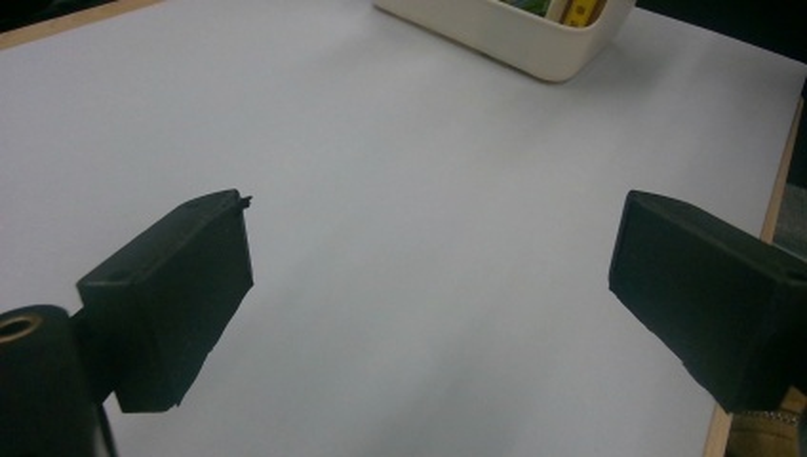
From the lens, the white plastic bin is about 31.8 cm away.
